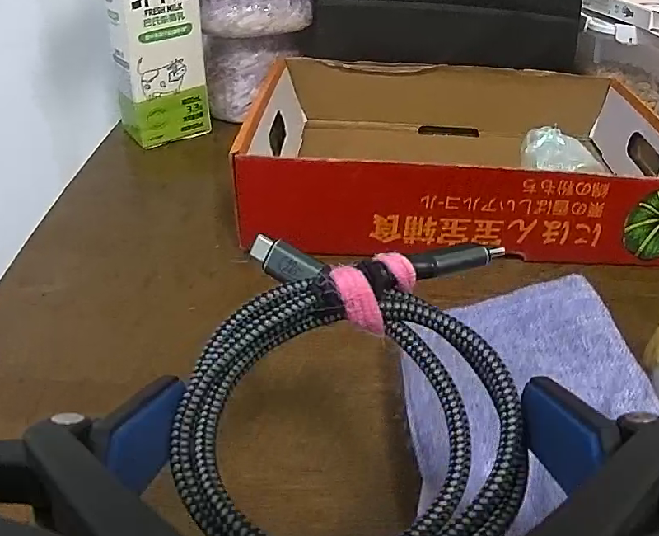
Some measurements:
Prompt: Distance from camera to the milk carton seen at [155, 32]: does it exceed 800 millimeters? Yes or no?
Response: No

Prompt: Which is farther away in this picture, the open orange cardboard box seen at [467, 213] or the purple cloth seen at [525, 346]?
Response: The open orange cardboard box

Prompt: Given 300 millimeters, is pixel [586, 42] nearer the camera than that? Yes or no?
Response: No

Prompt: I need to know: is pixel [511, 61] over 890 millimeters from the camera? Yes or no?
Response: No

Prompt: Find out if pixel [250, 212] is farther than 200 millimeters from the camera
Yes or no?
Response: Yes

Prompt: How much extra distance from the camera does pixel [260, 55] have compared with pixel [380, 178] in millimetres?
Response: 194 millimeters

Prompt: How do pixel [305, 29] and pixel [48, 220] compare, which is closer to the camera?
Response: Pixel [48, 220]

